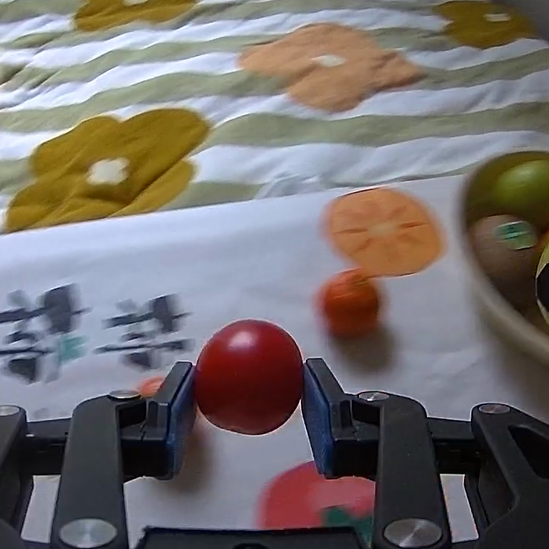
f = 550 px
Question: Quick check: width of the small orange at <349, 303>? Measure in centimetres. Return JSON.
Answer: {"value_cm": 3.5}

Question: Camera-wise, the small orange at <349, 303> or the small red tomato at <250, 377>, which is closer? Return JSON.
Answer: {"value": "small red tomato"}

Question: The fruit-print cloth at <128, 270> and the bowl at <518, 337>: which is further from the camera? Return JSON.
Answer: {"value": "fruit-print cloth"}

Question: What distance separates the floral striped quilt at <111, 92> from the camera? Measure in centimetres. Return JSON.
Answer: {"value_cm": 82.1}

